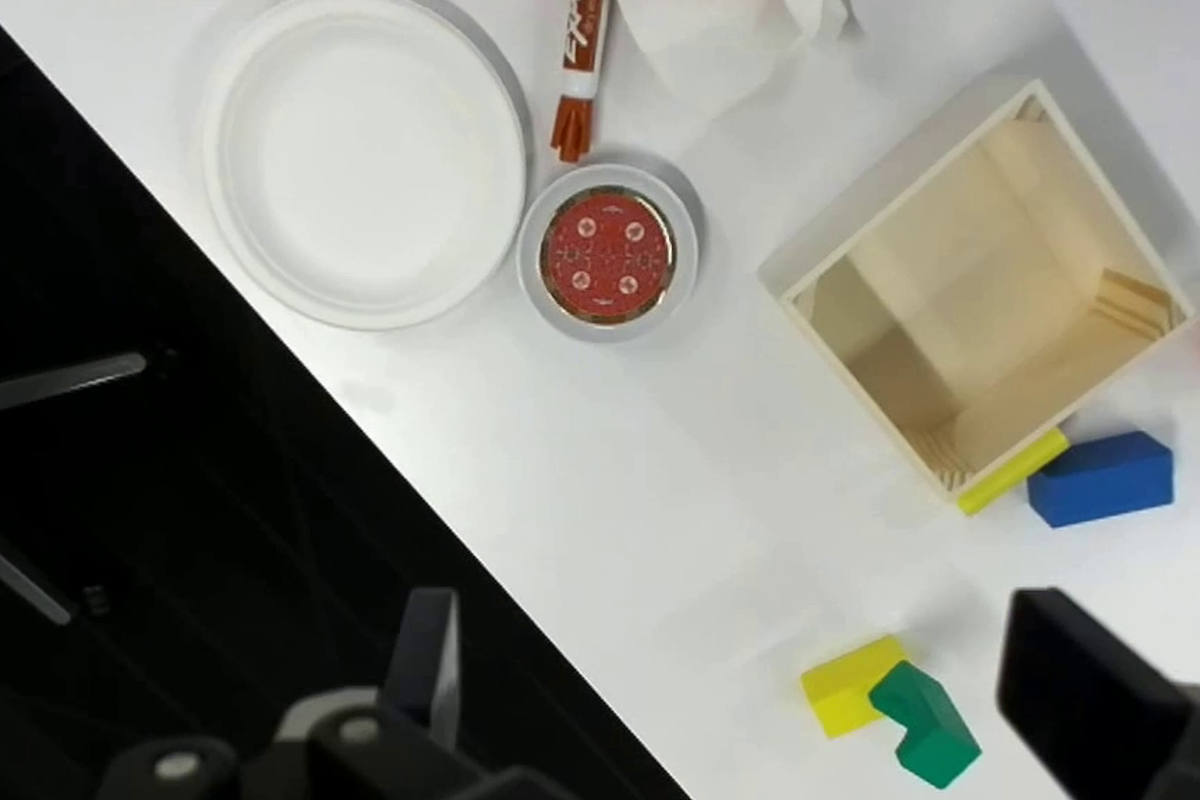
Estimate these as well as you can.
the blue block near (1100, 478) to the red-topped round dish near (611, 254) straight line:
26.8 centimetres.
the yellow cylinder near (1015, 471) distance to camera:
51.2 centimetres.
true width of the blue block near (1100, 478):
4.1 centimetres.
